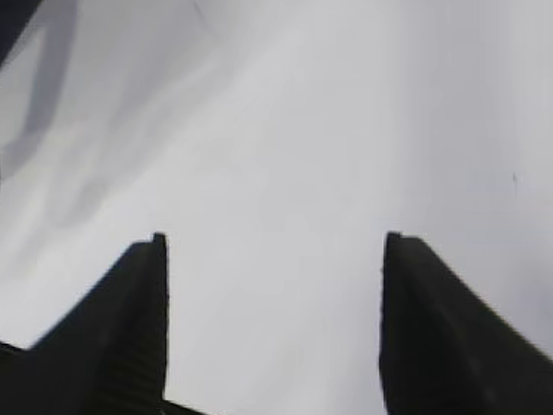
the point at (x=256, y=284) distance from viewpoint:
40.4 cm.
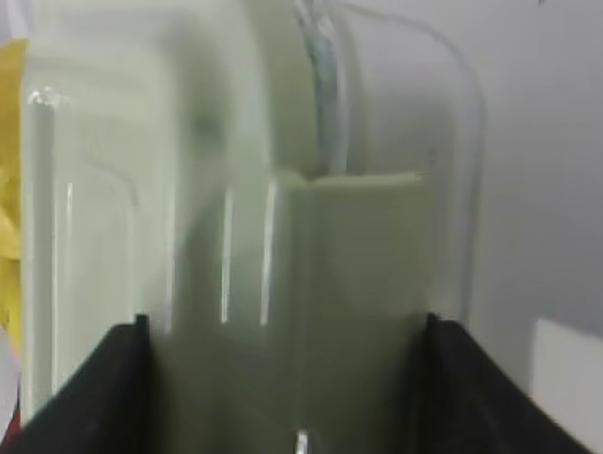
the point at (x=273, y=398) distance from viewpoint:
10.3 cm.
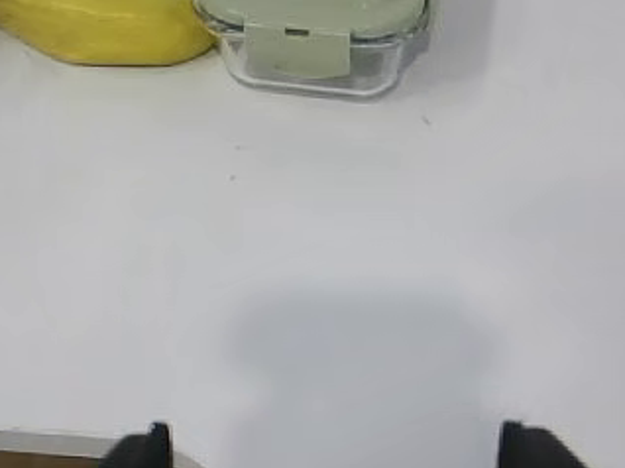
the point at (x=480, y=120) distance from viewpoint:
45.3 cm.
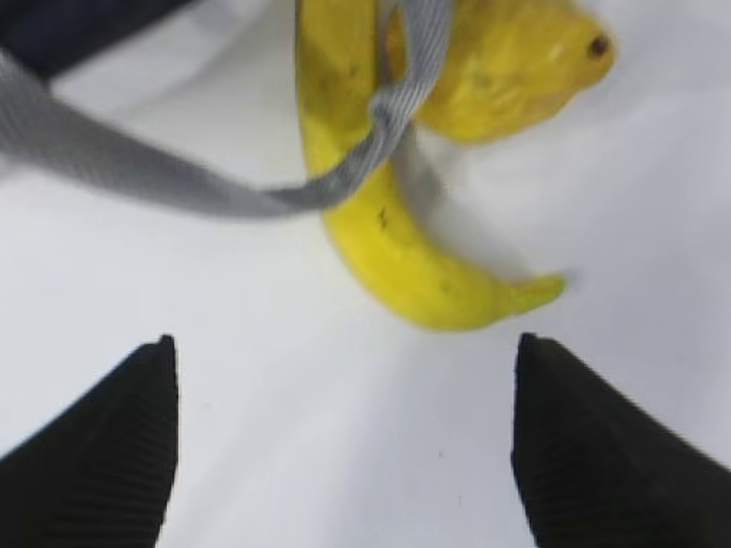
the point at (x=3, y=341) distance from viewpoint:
34.8 cm.
